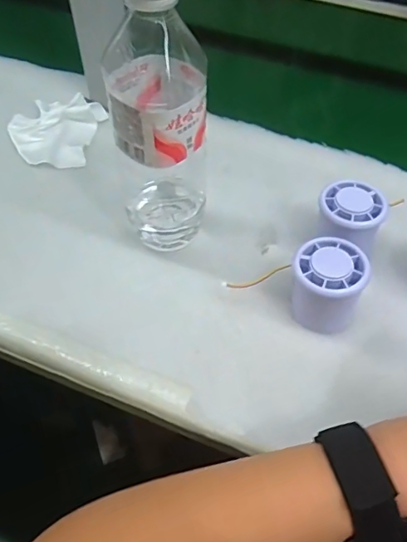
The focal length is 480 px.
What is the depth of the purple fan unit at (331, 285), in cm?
37.6
